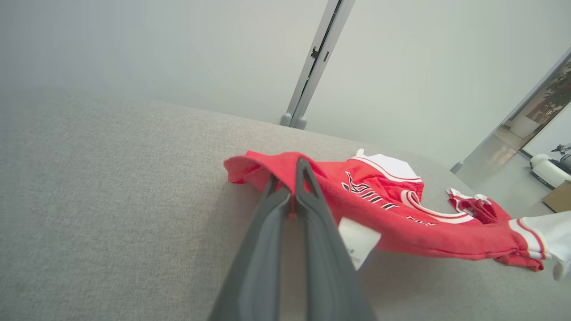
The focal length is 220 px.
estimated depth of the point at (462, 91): 90 cm
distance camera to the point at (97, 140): 29 cm
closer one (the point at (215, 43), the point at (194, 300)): the point at (194, 300)
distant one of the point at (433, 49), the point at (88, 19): the point at (433, 49)
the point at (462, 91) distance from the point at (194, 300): 117 cm
